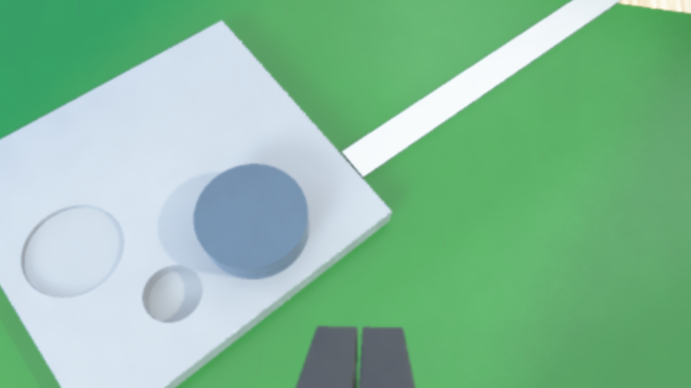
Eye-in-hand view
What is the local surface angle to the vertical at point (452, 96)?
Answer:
about 90 degrees
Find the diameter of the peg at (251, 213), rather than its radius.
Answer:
about 5.0 centimetres
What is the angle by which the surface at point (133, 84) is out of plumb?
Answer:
about 90 degrees
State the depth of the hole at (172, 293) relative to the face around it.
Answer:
about 0.9 centimetres
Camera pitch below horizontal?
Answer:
about 67 degrees
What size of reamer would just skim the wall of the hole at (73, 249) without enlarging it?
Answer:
about 4.4 centimetres
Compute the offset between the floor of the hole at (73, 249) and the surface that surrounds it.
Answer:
about 0.3 centimetres
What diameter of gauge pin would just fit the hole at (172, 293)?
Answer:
about 2.6 centimetres
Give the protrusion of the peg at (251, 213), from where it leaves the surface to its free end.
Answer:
about 1.9 centimetres
